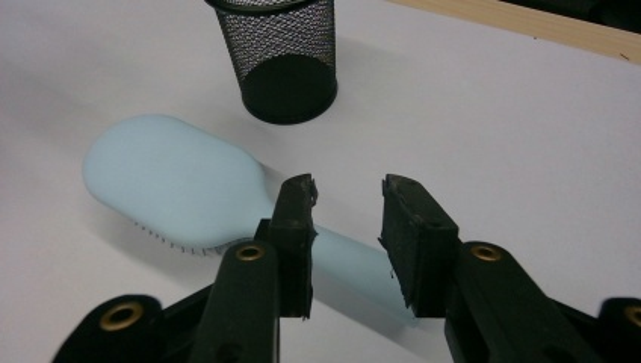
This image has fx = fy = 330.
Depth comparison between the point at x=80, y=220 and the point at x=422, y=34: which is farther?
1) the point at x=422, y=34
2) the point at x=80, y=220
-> 1) the point at x=422, y=34
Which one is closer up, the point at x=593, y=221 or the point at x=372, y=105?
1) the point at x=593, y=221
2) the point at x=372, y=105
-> 1) the point at x=593, y=221
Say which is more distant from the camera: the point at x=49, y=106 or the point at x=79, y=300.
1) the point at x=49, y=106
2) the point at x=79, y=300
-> 1) the point at x=49, y=106
